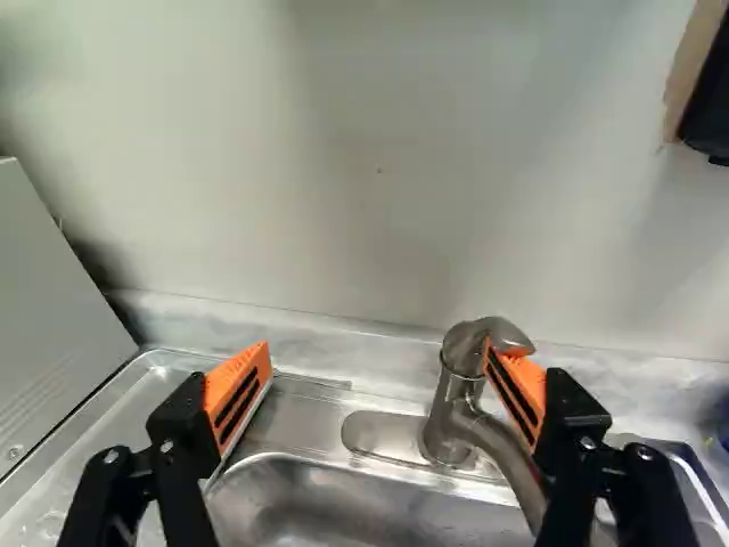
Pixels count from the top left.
From the silvery metal tap at (448, 415) to the lever at (505, 329) it is 14.0 centimetres.
The 3D distance between the spot at (614, 94) and the spot at (226, 490) comes to 54.3 centimetres.
A string stretched from the spot at (319, 152) to the spot at (612, 341) would measure 41.8 centimetres.
distance from the spot at (212, 80) to the spot at (291, 62) is roughly 8.4 centimetres
Measured from the camera, the silvery metal tap at (448, 415) is 26.6 centimetres away.
Measured from the camera, the lever at (505, 329) is 16.9 centimetres away.
